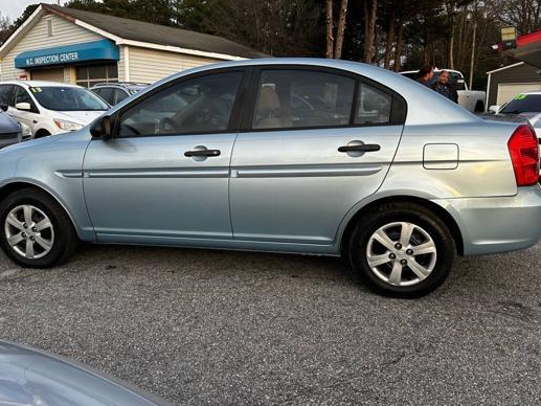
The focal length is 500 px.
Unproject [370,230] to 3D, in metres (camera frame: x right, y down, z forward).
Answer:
(0.69, 0.19, 3.45)

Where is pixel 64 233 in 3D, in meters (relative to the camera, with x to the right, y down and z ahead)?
(-1.64, 0.25, 3.97)

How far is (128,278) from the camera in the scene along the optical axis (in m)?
3.91

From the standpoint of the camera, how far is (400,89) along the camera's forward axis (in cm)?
345

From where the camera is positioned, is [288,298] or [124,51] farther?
[124,51]

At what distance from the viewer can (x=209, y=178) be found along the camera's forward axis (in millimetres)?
3599

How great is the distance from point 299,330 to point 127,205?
1.65 meters

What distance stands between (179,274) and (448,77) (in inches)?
276

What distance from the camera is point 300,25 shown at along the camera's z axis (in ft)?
112

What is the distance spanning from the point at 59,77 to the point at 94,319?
24.7 m

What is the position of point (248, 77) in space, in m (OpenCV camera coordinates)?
(-0.16, -0.92, 3.68)

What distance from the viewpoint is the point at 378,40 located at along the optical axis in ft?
110

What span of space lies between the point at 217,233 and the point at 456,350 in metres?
1.77

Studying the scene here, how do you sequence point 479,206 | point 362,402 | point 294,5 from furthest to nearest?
1. point 294,5
2. point 479,206
3. point 362,402

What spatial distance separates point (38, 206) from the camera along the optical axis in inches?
156

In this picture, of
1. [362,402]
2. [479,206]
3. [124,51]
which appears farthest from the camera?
[124,51]

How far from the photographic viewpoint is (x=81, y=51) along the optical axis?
2167 centimetres

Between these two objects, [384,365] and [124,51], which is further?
[124,51]

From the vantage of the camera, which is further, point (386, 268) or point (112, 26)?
point (112, 26)

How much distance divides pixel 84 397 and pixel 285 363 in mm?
1550

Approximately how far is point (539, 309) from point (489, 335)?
633 millimetres

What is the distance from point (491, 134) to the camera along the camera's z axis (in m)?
3.27

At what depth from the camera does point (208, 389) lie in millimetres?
2491
